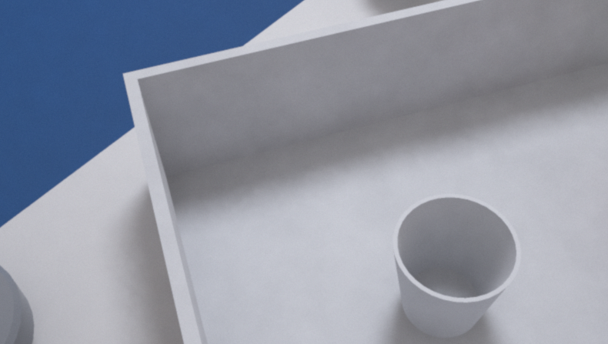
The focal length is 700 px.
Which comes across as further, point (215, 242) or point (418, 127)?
point (418, 127)

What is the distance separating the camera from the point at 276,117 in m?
0.588

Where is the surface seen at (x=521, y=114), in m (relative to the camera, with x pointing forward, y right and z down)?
(0.638, 0.199, -0.053)

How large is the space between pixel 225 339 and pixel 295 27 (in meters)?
0.350

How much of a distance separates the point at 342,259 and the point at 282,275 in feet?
0.161

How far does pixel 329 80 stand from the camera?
1.883ft

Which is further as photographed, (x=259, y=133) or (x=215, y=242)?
(x=259, y=133)

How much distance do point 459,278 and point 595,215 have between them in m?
0.134

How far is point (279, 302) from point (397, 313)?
8.8 cm

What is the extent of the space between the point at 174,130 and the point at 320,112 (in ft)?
0.412

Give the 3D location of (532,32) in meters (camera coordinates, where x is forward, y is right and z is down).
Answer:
(0.607, 0.200, -0.122)

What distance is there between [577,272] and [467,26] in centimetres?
21.5

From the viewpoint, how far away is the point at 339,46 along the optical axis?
0.549m

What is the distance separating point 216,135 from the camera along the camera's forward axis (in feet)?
1.910

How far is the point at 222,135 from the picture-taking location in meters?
0.585

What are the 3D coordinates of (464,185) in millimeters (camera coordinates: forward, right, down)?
(589, 135, 12)

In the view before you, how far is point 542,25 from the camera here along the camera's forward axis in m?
0.604

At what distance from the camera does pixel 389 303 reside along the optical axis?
0.524 meters

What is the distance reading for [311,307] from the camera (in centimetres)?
52.3

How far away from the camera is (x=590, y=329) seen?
50.6cm
